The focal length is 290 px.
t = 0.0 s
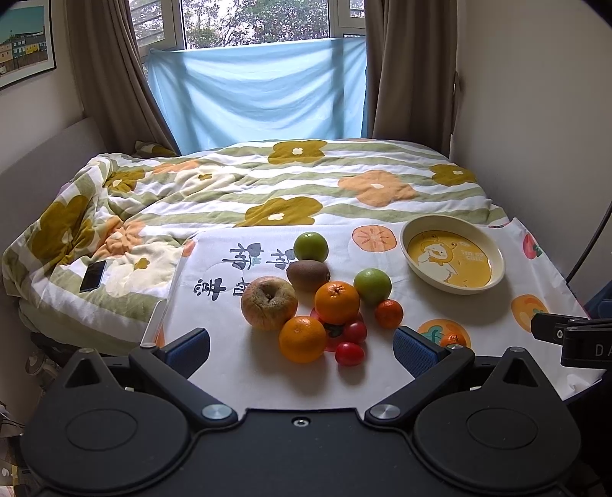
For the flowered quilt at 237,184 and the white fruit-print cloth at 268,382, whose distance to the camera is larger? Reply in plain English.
The flowered quilt is farther.

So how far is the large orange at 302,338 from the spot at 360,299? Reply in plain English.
It's about 123 mm.

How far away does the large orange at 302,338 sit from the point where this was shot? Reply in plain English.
322 mm, roughly.

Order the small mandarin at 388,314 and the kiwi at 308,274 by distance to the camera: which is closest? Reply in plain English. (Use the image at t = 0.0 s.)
The small mandarin is closest.

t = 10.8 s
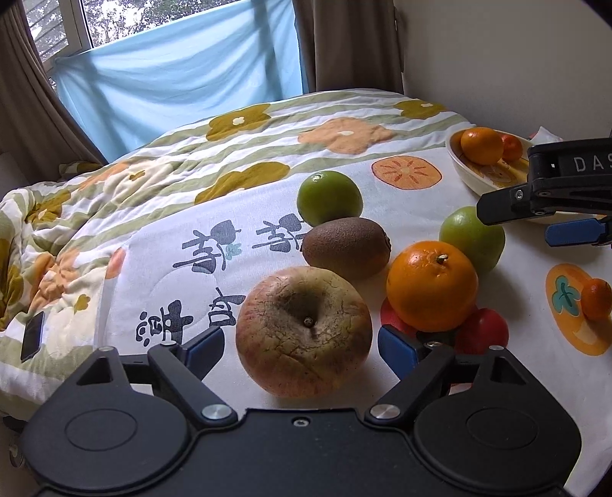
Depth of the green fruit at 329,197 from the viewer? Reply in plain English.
The depth is 226 mm.

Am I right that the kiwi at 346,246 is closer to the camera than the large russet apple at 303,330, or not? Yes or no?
No.

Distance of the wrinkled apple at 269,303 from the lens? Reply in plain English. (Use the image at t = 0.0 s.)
The wrinkled apple at 269,303 sits about 345 mm away.

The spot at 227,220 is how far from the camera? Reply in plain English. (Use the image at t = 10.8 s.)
Approximately 292 mm.

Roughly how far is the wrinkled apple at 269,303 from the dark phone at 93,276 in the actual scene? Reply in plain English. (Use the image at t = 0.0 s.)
Approximately 743 mm.

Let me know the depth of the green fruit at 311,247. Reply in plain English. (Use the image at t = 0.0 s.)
The camera is 446 mm from the green fruit at 311,247.

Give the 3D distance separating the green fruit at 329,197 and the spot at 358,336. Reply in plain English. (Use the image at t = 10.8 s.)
Best guess: 134 mm.

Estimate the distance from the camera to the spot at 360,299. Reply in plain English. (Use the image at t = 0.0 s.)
Maybe 406 mm.

